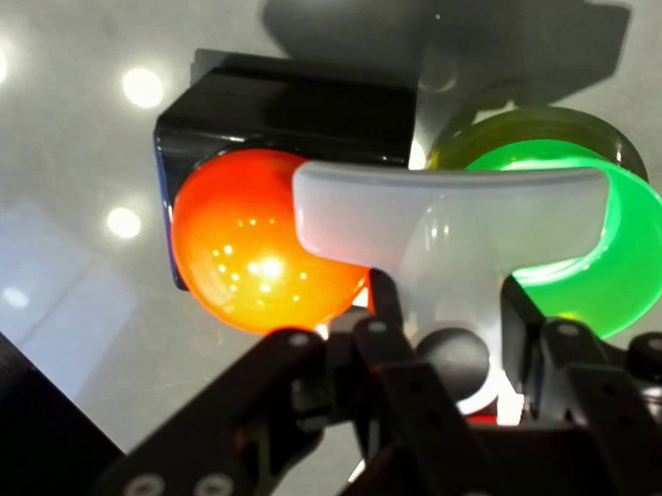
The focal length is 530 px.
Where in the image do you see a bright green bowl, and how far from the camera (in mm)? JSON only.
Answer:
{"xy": [647, 244], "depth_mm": 251}

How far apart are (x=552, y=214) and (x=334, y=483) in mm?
416

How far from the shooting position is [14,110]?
32.3cm

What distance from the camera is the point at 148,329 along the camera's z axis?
0.420m

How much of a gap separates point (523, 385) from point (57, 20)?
288 millimetres

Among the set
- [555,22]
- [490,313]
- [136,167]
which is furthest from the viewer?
[136,167]

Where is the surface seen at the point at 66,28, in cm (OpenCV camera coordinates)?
(-13.9, -11.6, 28.7)

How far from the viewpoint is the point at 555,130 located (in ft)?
0.864

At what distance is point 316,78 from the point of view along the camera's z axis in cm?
27.5

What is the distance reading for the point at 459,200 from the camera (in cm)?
14.9

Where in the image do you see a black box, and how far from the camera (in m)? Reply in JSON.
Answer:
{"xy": [303, 113], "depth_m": 0.238}

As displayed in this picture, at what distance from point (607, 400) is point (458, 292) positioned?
5.9 cm

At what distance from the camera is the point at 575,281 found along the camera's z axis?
0.273 meters

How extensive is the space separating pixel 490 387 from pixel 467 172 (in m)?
0.062

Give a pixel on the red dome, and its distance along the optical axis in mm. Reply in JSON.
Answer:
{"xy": [253, 230], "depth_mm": 208}

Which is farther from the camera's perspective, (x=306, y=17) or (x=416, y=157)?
(x=416, y=157)

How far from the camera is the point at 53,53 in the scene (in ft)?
0.973

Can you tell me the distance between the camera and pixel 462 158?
277mm

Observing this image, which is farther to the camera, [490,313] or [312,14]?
[312,14]

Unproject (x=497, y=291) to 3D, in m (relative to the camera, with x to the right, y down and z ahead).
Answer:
(0.048, 0.012, 0.151)
